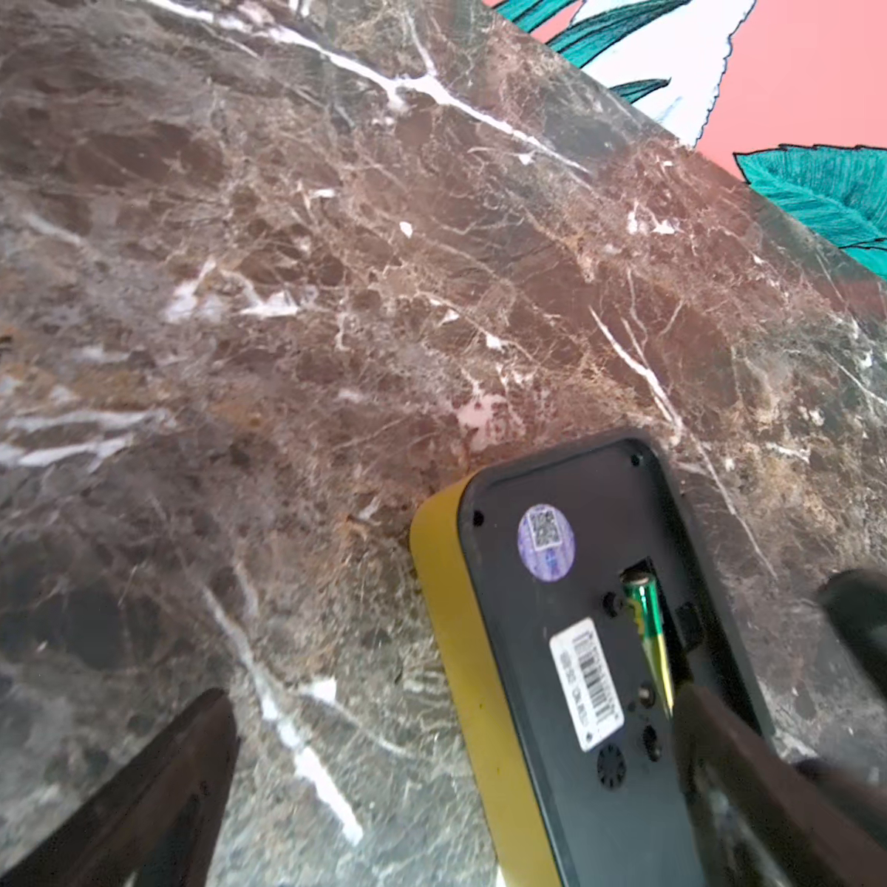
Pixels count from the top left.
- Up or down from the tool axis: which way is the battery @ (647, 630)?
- The gripper should go down.
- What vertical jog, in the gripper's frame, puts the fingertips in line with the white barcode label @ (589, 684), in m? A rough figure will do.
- The gripper should go 0.05 metres down.
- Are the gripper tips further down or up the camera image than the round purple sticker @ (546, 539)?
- The gripper tips are further down in the camera image.
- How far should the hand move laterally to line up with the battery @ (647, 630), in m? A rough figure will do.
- 0.07 metres right, more or less.
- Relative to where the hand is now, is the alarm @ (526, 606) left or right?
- I'd say right.
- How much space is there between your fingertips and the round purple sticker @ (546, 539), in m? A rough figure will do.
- Around 0.08 metres, I'd say.
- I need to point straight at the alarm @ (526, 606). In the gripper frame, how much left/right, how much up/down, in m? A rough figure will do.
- It's 0.02 metres right and 0.03 metres down.
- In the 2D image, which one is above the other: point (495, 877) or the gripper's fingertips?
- The gripper's fingertips appear above point (495, 877) in the 2D image.
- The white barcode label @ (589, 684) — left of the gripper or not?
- No.
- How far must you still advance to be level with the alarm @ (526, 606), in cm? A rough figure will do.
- I'd say 5 centimetres.
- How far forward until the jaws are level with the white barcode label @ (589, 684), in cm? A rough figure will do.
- 4 centimetres along the approach axis.
